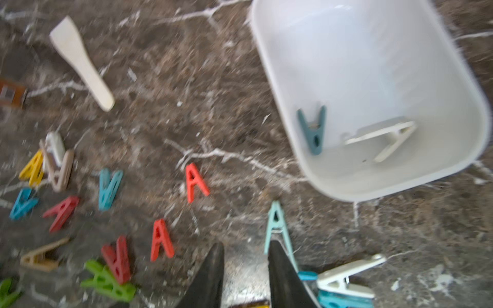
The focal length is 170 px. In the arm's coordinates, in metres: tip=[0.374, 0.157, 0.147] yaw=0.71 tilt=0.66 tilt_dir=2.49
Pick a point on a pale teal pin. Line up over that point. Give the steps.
Pale teal pin: at (277, 226)
Where the gripper would land: (263, 213)
Gap right in the picture ~ 0.019 m
Gap up in the picture ~ -0.012 m
Picture right, in the arm's axes = (cos(yaw), sin(yaw)) = (cos(0.71), sin(0.71)) = (0.758, 0.652)
Picture up, in the arm's axes = (-sin(yaw), cos(yaw)) = (-0.652, 0.758)
Move = gap right * picture right + gap up * picture up = 0.019 * (0.758, 0.652) + (-0.012) * (-0.652, 0.758) = (0.022, 0.003) m
New position = tip + move = (0.374, 0.157) + (0.022, 0.003) = (0.396, 0.160) m
Length of the move = sqrt(0.022**2 + 0.003**2) = 0.022 m
Lined up already (within 0.02 m)? 0.022 >= 0.02, so no
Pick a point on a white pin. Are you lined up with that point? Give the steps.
White pin: at (398, 127)
Where the gripper would land: (263, 213)
Gap right in the picture ~ 0.161 m
Gap up in the picture ~ 0.097 m
Picture right, in the arm's axes = (cos(yaw), sin(yaw)) = (cos(0.71), sin(0.71)) = (0.758, 0.652)
Picture up, in the arm's axes = (-sin(yaw), cos(yaw)) = (-0.652, 0.758)
Move = gap right * picture right + gap up * picture up = 0.161 * (0.758, 0.652) + 0.097 * (-0.652, 0.758) = (0.059, 0.178) m
New position = tip + move = (0.374, 0.157) + (0.059, 0.178) = (0.433, 0.335) m
Length of the move = sqrt(0.059**2 + 0.178**2) = 0.188 m
Lined up (within 0.02 m)? 0.188 >= 0.02, so no
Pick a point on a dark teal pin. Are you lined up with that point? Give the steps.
Dark teal pin: at (312, 130)
Where the gripper would land: (263, 213)
Gap right in the picture ~ 0.065 m
Gap up in the picture ~ 0.099 m
Picture right, in the arm's axes = (cos(yaw), sin(yaw)) = (cos(0.71), sin(0.71)) = (0.758, 0.652)
Picture up, in the arm's axes = (-sin(yaw), cos(yaw)) = (-0.652, 0.758)
Move = gap right * picture right + gap up * picture up = 0.065 * (0.758, 0.652) + 0.099 * (-0.652, 0.758) = (-0.015, 0.117) m
New position = tip + move = (0.374, 0.157) + (-0.015, 0.117) = (0.359, 0.274) m
Length of the move = sqrt((-0.015)**2 + 0.117**2) = 0.118 m
Lined up (within 0.02 m)? 0.118 >= 0.02, so no
